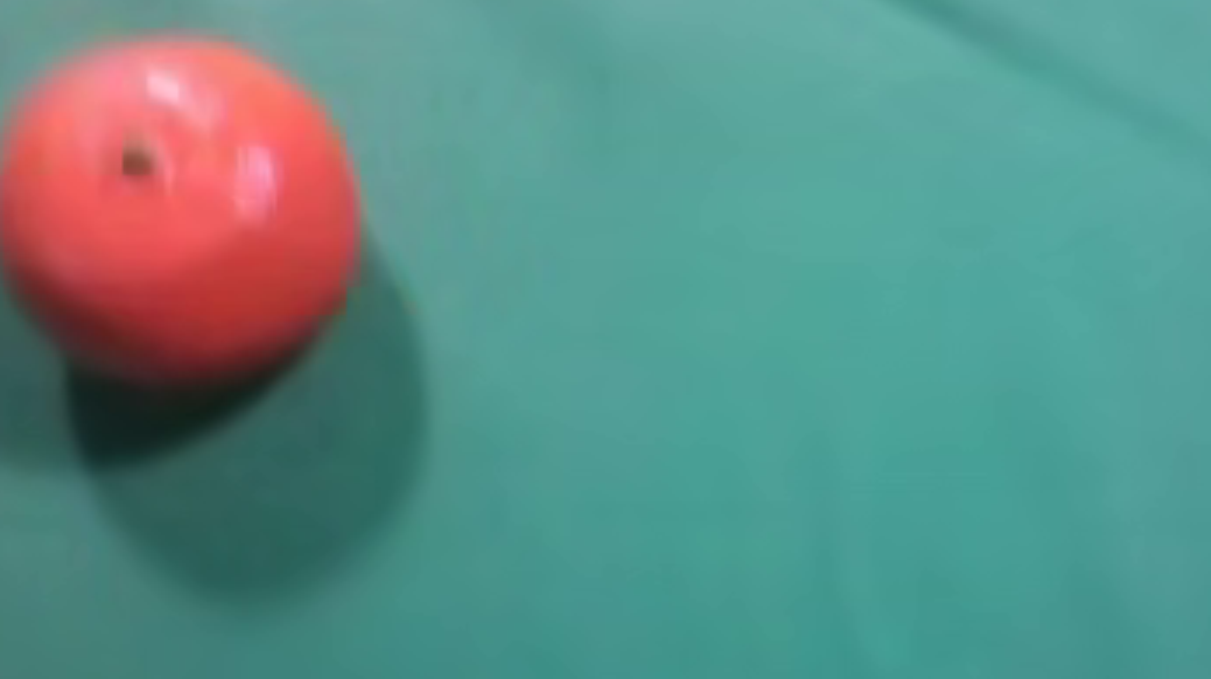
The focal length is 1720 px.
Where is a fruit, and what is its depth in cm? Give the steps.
Position in the image: (176, 204)
Endpoints: (173, 36), (173, 386)
Size in the image = 386 − 36 = 350 px
True size ≈ 7.2 cm
Depth = focal length × true size / size in the image = 1720 × 7.2 / 350 = 35.4 cm
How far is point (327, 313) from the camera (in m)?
0.38
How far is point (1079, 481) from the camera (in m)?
0.39
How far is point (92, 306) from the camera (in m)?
0.35
